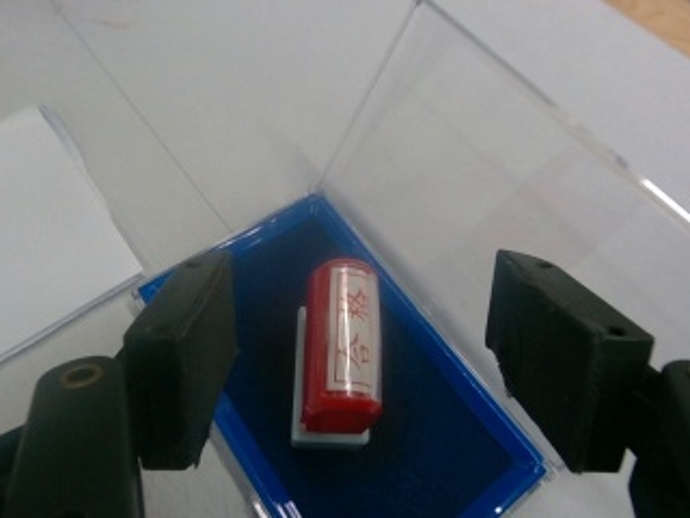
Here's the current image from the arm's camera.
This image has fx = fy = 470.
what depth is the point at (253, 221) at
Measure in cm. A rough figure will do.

21 centimetres.

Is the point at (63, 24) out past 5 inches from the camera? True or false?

True.

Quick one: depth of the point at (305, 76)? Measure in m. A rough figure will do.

0.25 metres.

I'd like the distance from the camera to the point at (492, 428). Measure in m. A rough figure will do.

0.16 metres.

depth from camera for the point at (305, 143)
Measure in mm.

231 millimetres.

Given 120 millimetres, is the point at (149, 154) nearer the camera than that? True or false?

False.

